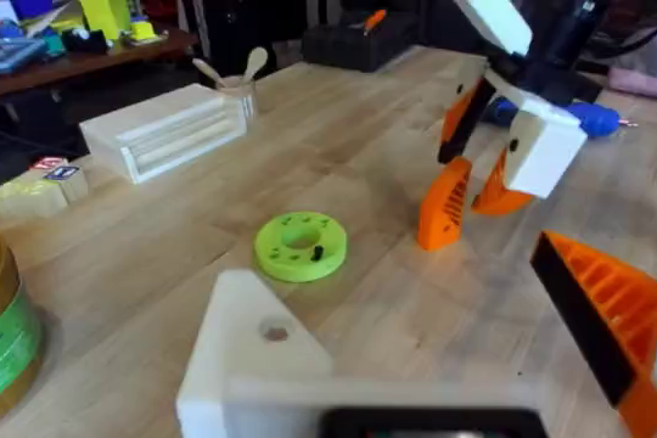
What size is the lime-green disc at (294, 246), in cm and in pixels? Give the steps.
Real span ≈ 8.8 cm
Edges: (254, 246), (346, 246)
Span in pixels = 346 - 254 = 92 px
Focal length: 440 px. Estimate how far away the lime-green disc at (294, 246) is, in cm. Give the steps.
Depth = focal length · real span / span in pixels = 440 · 8.8 / 92 = 42.1 cm
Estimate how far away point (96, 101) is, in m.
2.982
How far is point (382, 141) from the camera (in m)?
0.631
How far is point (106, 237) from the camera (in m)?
0.476
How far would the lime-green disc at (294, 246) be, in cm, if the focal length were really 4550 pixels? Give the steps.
Depth = focal length · real span / span in pixels = 4550 · 8.8 / 92 = 435.2 cm
